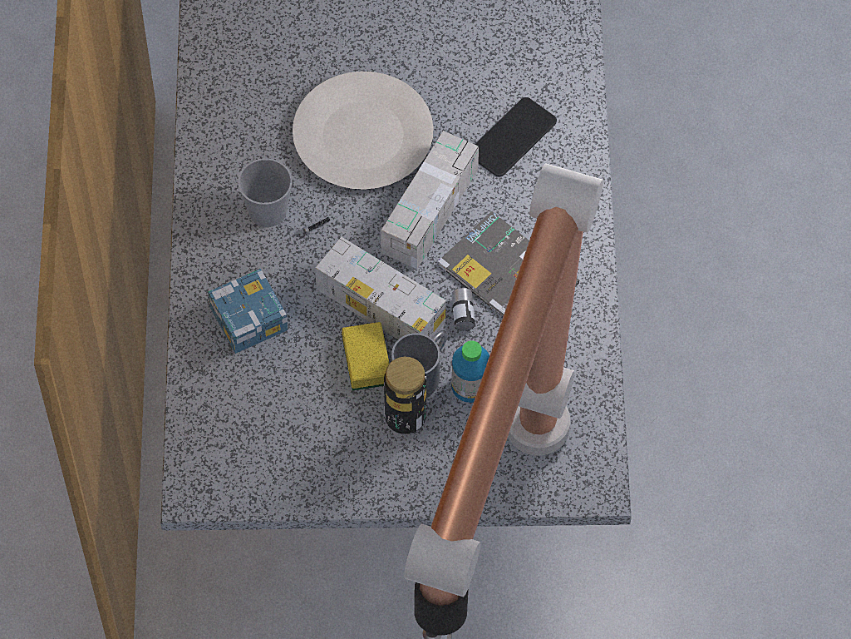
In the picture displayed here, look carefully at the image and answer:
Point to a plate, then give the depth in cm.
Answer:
(362,130), 439.9 cm

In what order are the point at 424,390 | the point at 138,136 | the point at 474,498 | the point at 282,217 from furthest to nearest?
the point at 138,136 → the point at 282,217 → the point at 424,390 → the point at 474,498

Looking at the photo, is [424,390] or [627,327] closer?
[424,390]

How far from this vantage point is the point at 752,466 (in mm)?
4858

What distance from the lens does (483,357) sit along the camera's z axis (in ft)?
13.382

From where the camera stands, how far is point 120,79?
4.578 m

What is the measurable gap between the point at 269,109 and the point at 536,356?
0.789m

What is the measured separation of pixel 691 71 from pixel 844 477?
93.4 cm

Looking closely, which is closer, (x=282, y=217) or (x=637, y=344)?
(x=282, y=217)

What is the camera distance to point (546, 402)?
13.046 ft

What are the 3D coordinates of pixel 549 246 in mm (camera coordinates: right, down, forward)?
(169, -99, 3579)

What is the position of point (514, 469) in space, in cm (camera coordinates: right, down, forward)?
(13.9, 23.4, 409.6)

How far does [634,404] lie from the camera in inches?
193.68

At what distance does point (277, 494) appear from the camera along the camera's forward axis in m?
4.073

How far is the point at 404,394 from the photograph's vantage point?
4.012m

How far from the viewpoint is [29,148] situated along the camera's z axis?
5.192 meters

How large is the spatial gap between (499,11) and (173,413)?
3.087ft

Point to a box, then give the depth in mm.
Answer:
(248,310), 4173 mm

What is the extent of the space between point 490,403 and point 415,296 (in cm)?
66.0
